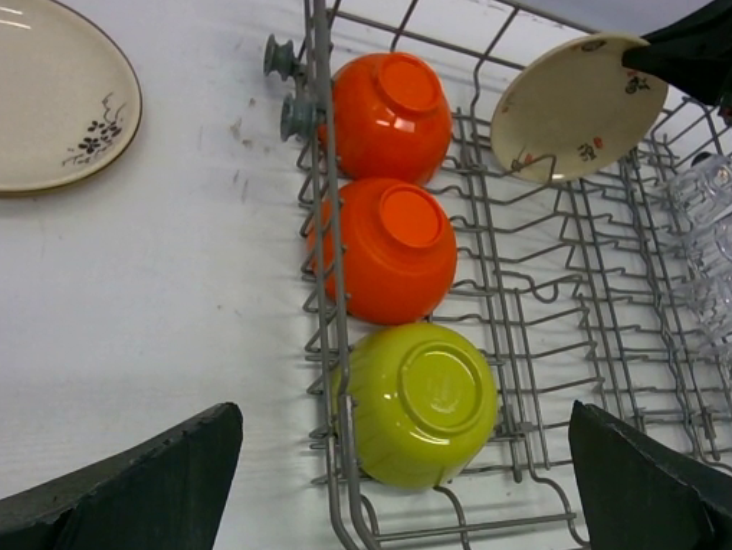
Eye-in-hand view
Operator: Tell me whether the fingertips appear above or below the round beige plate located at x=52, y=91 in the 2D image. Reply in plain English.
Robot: In the 2D image, the fingertips are below the round beige plate located at x=52, y=91.
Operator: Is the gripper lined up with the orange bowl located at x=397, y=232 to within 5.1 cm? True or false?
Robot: false
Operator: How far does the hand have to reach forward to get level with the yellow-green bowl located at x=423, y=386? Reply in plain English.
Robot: The forward offset of the yellow-green bowl located at x=423, y=386 from the gripper's fingertips along the tool axis is 13 cm.
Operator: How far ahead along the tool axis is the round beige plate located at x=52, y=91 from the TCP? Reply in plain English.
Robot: Moving straight along its axis, the tool tip reaches the level of the round beige plate located at x=52, y=91 after 28 cm.
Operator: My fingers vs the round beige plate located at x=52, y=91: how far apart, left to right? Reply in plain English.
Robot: Relative to the jaws, the side-to-side position of the round beige plate located at x=52, y=91 is 23 cm left.
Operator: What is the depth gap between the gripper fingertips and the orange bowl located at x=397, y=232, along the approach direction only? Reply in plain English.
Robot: Along the gripper's pointing direction, the orange bowl located at x=397, y=232 lies ahead of the fingertips by 22 cm.
